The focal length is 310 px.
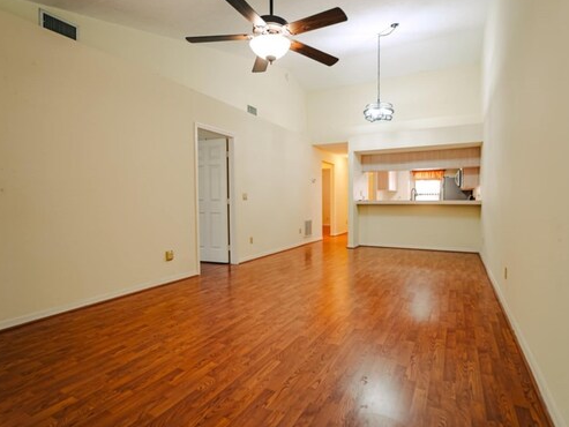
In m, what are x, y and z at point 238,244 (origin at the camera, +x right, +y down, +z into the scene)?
(-0.76, 0.52, 5.35)

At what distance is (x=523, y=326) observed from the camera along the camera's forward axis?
6.97 feet

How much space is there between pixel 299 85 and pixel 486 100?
13.6ft

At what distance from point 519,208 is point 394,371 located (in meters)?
1.59

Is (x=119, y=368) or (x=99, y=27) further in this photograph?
(x=99, y=27)

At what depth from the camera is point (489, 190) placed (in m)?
4.14

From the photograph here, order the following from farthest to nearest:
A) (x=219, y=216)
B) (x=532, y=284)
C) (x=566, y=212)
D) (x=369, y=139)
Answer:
1. (x=369, y=139)
2. (x=219, y=216)
3. (x=532, y=284)
4. (x=566, y=212)

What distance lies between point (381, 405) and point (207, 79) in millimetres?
4838

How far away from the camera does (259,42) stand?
8.69 feet

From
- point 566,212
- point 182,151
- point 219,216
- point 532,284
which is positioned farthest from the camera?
point 219,216

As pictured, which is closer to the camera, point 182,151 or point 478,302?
point 478,302

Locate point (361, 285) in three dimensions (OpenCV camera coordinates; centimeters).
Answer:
(100, 92, 388)

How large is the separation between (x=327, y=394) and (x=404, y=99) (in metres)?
6.37

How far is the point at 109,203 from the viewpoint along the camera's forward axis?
3.55 meters

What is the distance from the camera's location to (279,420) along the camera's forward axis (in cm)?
158

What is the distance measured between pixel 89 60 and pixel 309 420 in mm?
3805

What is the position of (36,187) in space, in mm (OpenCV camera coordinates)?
(-2224, -236, 2993)

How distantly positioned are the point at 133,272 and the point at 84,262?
0.56 m

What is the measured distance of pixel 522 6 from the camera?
226 cm

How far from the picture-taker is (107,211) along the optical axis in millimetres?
3546

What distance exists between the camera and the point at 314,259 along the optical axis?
5.69m

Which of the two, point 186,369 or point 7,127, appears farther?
point 7,127

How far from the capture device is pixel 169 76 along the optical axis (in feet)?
14.3
